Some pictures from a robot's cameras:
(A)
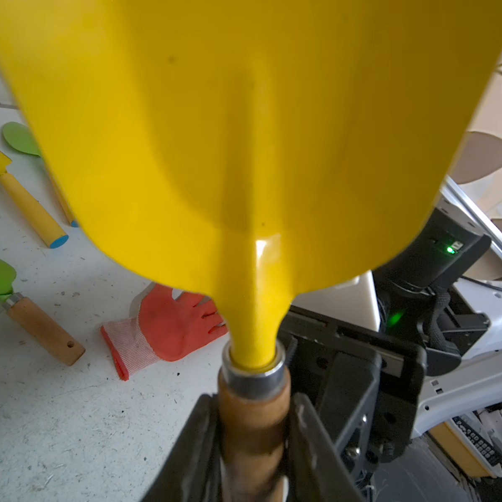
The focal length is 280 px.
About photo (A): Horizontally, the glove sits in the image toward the left.
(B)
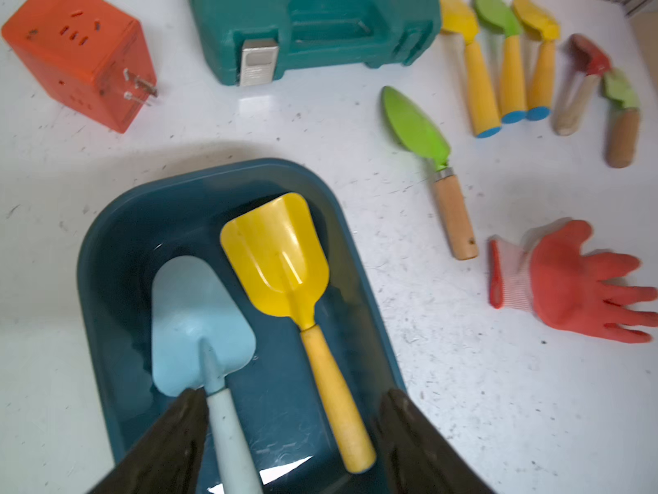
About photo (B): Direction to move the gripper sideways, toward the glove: right.
